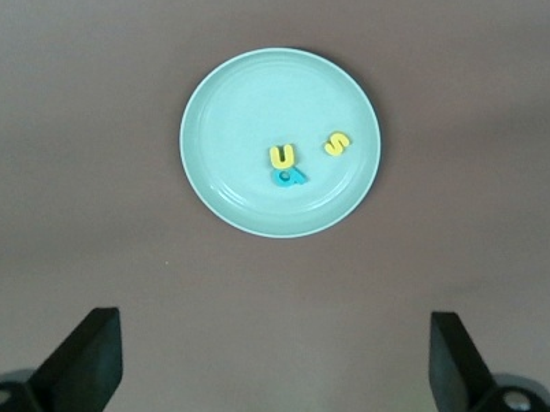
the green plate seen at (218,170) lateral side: Left.
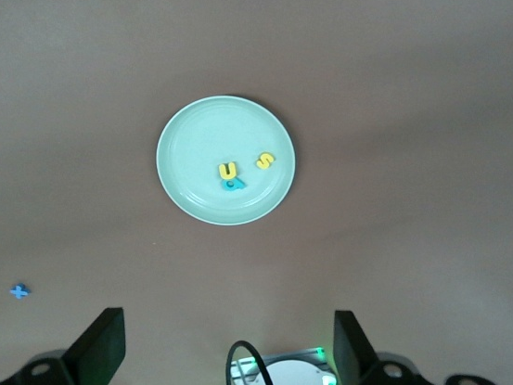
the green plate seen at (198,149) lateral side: Left.
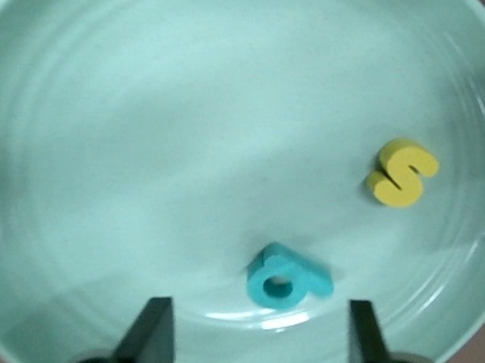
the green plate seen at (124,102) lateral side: Left.
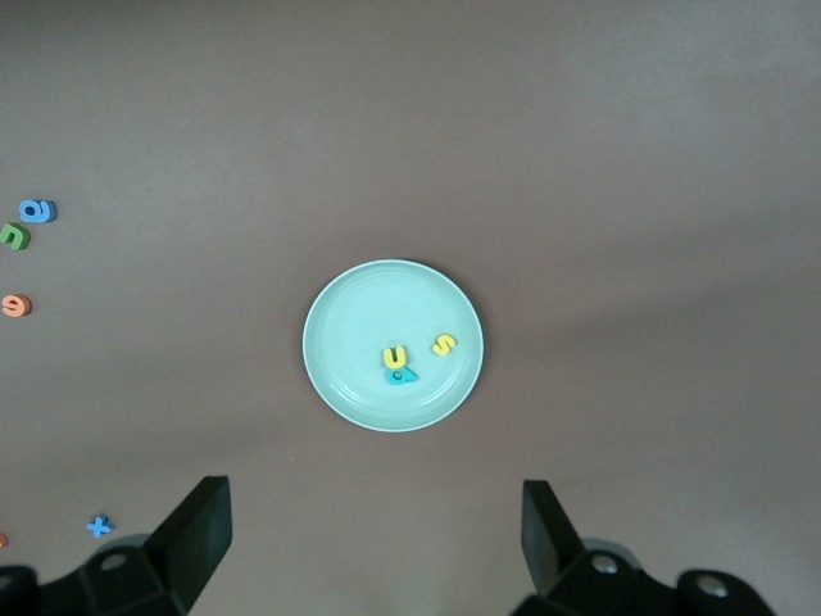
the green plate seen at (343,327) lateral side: Left.
